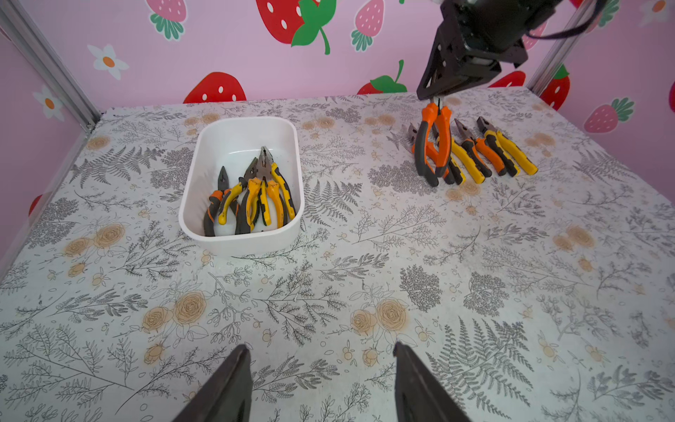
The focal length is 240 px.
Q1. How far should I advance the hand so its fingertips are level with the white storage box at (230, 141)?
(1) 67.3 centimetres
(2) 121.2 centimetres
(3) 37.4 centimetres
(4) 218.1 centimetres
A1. 3

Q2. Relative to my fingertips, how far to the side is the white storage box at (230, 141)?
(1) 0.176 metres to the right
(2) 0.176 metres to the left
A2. 2

